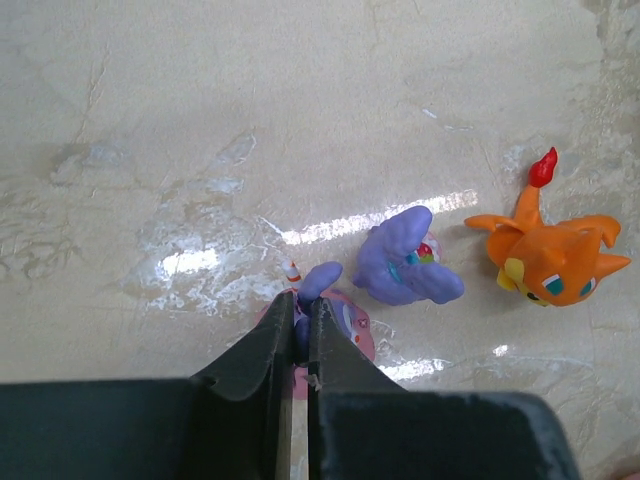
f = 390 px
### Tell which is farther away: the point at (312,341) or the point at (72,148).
The point at (72,148), by depth.

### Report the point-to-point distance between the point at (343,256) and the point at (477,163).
Estimated: 9.7 cm.

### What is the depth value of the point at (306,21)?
That's 23.6 cm.

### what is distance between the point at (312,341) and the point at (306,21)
Somewhere around 21.2 cm.

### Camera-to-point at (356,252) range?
It's roughly 22.5 cm from the lens.

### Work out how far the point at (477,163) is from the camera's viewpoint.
The camera is 23.1 cm from the point at (477,163).

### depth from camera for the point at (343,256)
Roughly 22.5 cm from the viewpoint.

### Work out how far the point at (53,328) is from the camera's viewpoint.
Its depth is about 21.8 cm.

